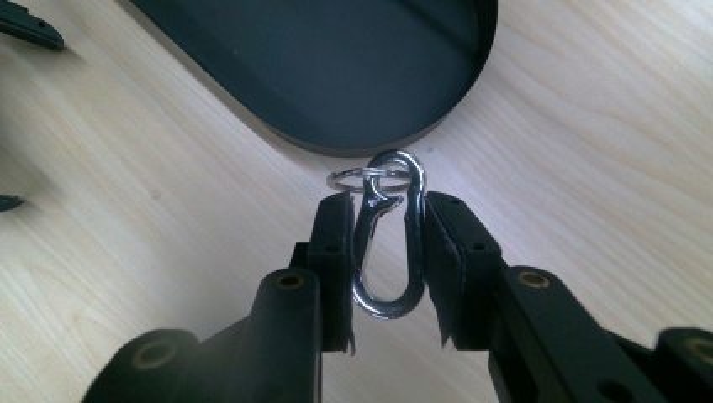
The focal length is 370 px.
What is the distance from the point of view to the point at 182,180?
21.4 centimetres

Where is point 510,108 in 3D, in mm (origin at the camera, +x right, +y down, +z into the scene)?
(91, -55, 216)

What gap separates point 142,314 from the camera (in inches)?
8.20

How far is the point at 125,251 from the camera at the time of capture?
0.211m

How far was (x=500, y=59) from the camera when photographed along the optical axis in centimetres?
21.8

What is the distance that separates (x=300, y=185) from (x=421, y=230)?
0.399ft

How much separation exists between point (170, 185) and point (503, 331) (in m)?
0.201

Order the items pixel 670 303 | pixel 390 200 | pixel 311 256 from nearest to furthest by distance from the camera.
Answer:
pixel 311 256, pixel 390 200, pixel 670 303

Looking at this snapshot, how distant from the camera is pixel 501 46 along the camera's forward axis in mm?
218

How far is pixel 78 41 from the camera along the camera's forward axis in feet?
0.727

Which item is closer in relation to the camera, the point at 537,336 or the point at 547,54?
the point at 537,336

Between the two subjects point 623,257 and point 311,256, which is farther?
point 623,257

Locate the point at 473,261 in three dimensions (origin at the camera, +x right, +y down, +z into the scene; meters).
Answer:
(0.024, 0.012, 0.074)

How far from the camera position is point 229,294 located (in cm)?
20.9

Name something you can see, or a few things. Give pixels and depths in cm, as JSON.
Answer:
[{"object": "oval tray", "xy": [337, 57], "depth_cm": 21.7}]

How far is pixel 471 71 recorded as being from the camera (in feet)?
0.702

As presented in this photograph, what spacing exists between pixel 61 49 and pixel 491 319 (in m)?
0.275

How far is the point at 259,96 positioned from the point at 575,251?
20.5 centimetres
